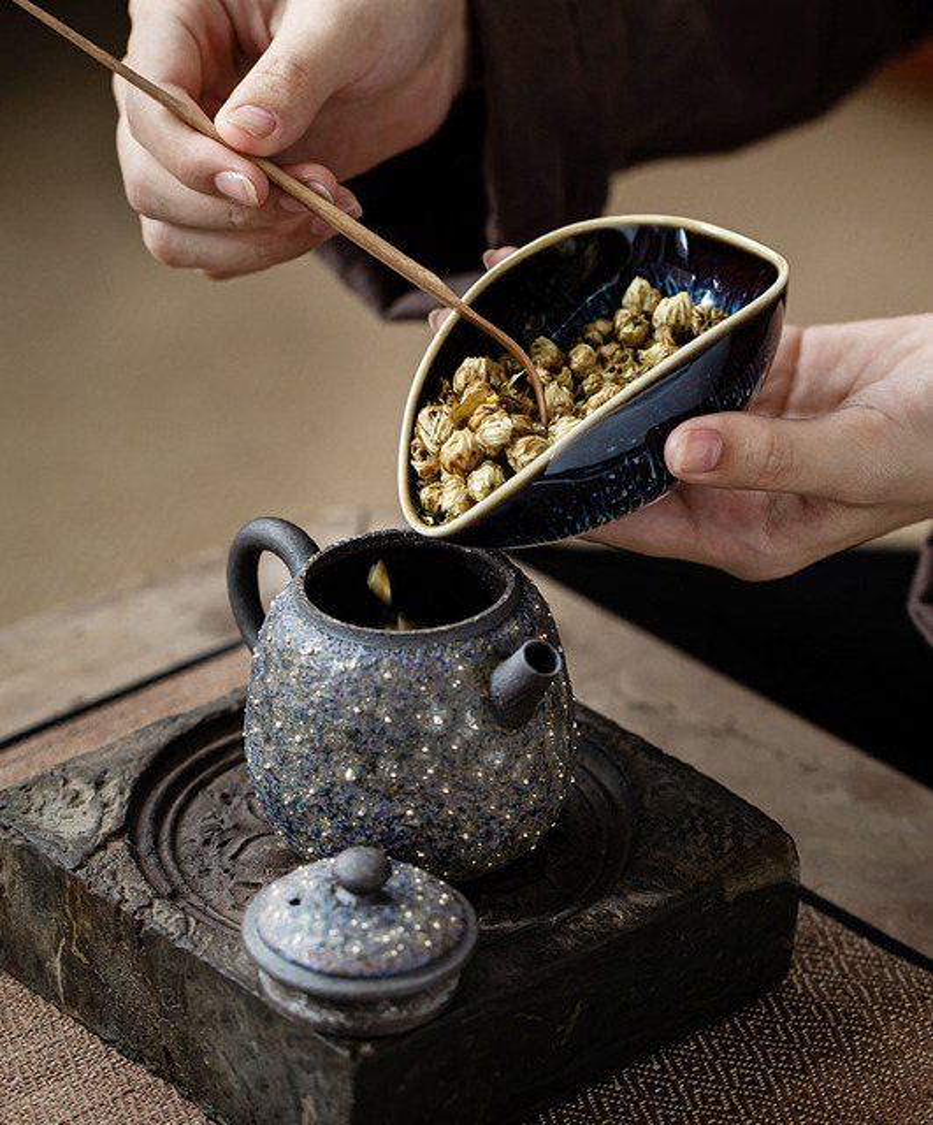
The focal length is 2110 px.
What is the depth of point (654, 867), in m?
0.620
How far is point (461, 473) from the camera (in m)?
0.614
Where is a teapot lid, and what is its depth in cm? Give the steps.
Pixel: (359, 927)
Edges: (243, 927), (475, 929)
Span in the image = √((475 − 243)² + (929 − 927)²) = 232 px
True span ≈ 6.0 cm
Depth = focal length × true span ÷ span in the image = 2110 × 6.0 ÷ 232 = 54.6 cm
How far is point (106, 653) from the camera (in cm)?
83.8
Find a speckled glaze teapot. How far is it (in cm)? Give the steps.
Pixel: (403, 700)
Edges: (241, 531), (536, 841)
Span in the image = √((536 − 241)² + (841 − 531)²) = 428 px
True span ≈ 12.0 cm
Depth = focal length × true span ÷ span in the image = 2110 × 12.0 ÷ 428 = 59.2 cm
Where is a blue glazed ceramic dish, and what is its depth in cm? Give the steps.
Pixel: (645, 405)
Edges: (424, 535), (740, 236)
Span in the image = √((740 − 424)² + (535 − 236)²) = 435 px
True span ≈ 12.6 cm
Depth = focal length × true span ÷ span in the image = 2110 × 12.6 ÷ 435 = 61.1 cm
